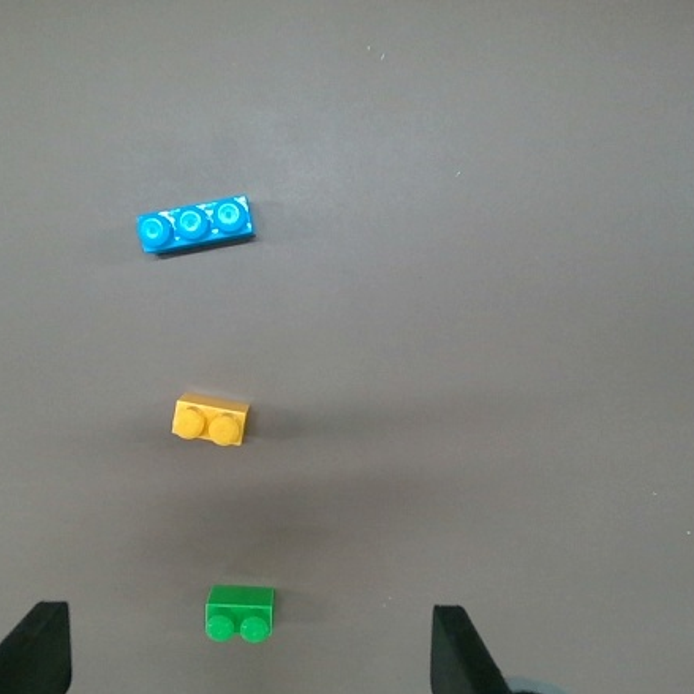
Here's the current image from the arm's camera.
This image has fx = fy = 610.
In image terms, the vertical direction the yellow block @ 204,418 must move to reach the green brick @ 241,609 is down.
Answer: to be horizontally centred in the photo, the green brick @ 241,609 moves right.
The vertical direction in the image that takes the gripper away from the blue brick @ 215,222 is down.
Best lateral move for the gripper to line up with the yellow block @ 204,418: left.
